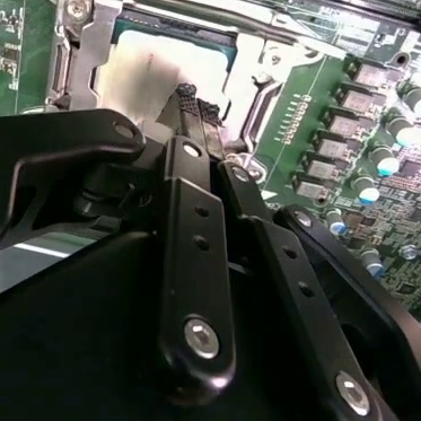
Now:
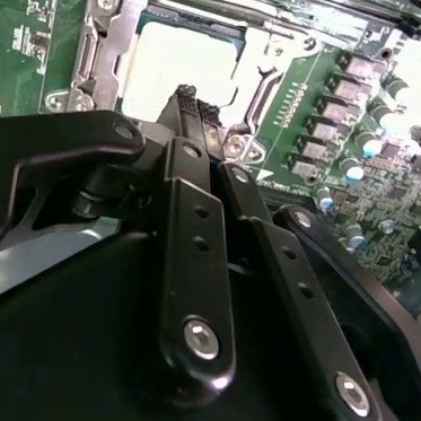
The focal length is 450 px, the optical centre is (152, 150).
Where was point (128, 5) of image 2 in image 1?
[101, 11]
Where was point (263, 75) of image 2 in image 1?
[259, 86]
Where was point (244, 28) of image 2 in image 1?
[234, 34]
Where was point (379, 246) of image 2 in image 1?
[401, 273]
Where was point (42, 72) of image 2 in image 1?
[14, 88]
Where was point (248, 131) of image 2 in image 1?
[246, 149]
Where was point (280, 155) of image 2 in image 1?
[283, 174]
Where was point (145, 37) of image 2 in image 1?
[122, 47]
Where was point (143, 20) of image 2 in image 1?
[120, 28]
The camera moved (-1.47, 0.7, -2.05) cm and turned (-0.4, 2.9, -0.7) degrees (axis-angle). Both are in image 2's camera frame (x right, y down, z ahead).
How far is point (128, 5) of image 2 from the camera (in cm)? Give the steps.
In image 1: (101, 11)
Lens distortion: small
Without the rotation = (101, 11) rotated by (0.4, -2.9, 0.7) degrees = (79, 6)
Shift in x = 79 - 128 = -49 px
Pixels from centre = 79 - 152 = -73 px
Depth = (focal length * move right - pixels from centre * move ahead) / shift = (450 * (-1.47) - (-73) * (-2.05)) / (-49) = (-661.5 - 149.65) / (-49) = -811.15 / (-49) = 16.6 cm
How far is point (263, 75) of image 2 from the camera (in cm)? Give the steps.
In image 1: (259, 86)
Lens distortion: small
Without the rotation = (259, 86) rotated by (0.4, -2.9, 0.7) degrees = (236, 85)
Shift in x = 236 - 263 = -27 px
Pixels from centre = 236 - 152 = 84 px
Depth = (focal length * move right - pixels from centre * move ahead) / shift = (450 * (-1.47) - 84 * (-2.05)) / (-27) = (-661.5 - (-172.2)) / (-27) = -489.3 / (-27) = 18.1 cm
